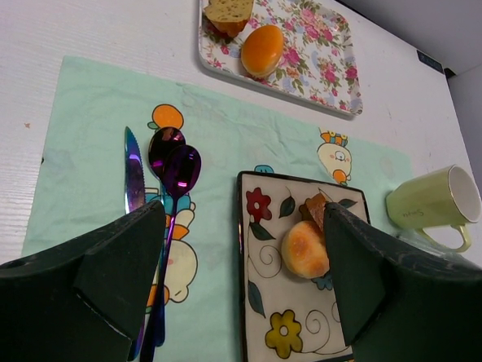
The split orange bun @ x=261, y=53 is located 310 millimetres from the end effector's fingertips.
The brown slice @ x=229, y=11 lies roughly 348 millimetres from the fingertips.
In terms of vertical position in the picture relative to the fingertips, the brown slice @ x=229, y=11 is further up.
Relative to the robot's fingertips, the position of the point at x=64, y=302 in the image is lower.
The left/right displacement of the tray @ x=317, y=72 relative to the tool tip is 107 millimetres to the right.
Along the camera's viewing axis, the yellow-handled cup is 427 millimetres out.
